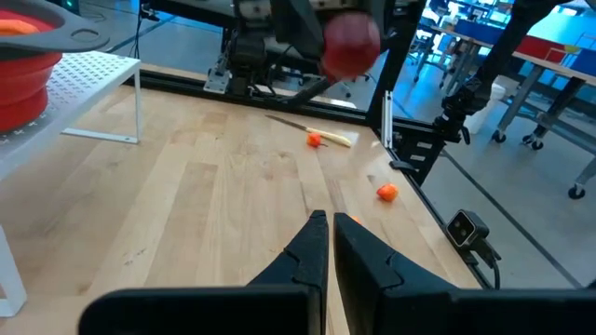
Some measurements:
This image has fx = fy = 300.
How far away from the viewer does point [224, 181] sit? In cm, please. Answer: About 46.9 cm.
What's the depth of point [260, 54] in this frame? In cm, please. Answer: About 69.3 cm.
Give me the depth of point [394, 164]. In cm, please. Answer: About 64.4 cm.
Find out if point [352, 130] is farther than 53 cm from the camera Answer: Yes.
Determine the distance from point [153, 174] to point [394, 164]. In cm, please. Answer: About 46.4 cm.
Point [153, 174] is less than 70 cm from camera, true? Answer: Yes.
